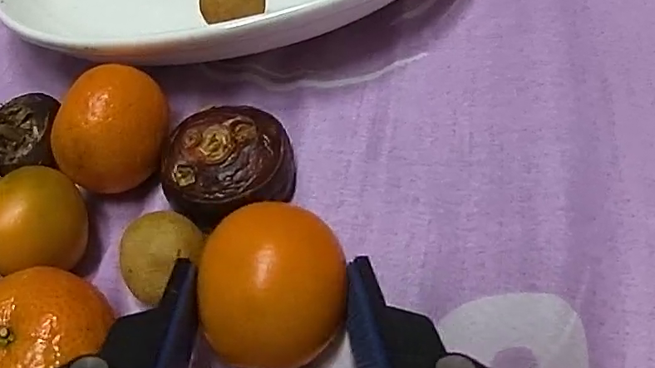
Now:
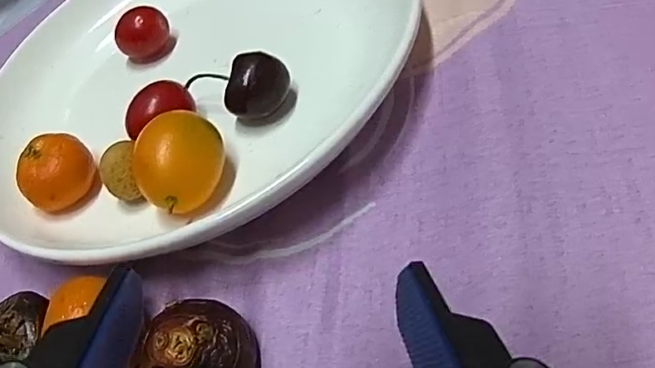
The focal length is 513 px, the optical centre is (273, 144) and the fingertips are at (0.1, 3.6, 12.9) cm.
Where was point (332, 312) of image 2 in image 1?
[378, 142]
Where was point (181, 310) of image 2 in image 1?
[219, 112]
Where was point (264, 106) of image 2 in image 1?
out of view
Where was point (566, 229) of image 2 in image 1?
[617, 104]
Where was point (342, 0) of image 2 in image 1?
out of view
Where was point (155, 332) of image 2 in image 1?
[186, 130]
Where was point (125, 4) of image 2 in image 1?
out of view
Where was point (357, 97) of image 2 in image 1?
out of view
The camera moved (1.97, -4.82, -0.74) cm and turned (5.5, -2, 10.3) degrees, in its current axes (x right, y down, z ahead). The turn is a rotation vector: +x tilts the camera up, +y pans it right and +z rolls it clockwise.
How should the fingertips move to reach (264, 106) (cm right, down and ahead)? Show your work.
Same point in image 1: out of view, so can't triangulate
Depth by eye ~ 21.4 cm
Right of the camera = (x - centre x) * depth / focal length = (264 - 273) * 21.4 / 513 = -0.4 cm
Down from the camera = (y - centre y) * depth / focal length = (106 - 144) * 21.4 / 513 = -1.6 cm
From the fingertips = (right, down, depth) - fingertips = (-0.4, -1.6, 21.4) - (0.1, 3.6, 12.9) = (-0.5, -5.2, 8.5) cm
Between the fingers? no
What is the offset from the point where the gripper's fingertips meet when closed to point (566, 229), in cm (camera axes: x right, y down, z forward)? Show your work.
Same point in image 1: (617, 104)
Lens distortion: too large to triangulate
Depth by eye ~ 14.8 cm
Right of the camera ~ 9.7 cm
Down from the camera ~ 2.8 cm
From the fingertips = (right, down, depth) - fingertips = (9.7, 2.8, 14.8) - (0.1, 3.6, 12.9) = (9.6, -0.8, 1.9) cm
Between the fingers? no
